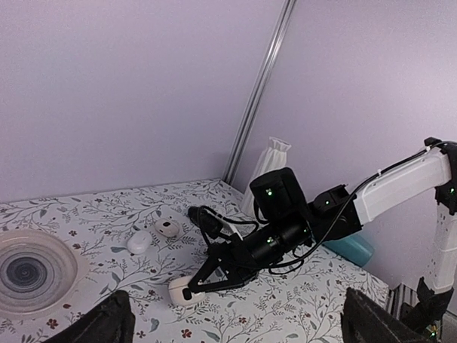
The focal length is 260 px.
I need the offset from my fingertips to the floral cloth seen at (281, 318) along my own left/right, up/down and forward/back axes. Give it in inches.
right by 3.2; down by 12.9; forward by 8.1
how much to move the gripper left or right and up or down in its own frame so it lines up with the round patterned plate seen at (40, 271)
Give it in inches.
left by 12.2; down by 7.0
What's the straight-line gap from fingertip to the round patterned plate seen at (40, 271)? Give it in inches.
15.3
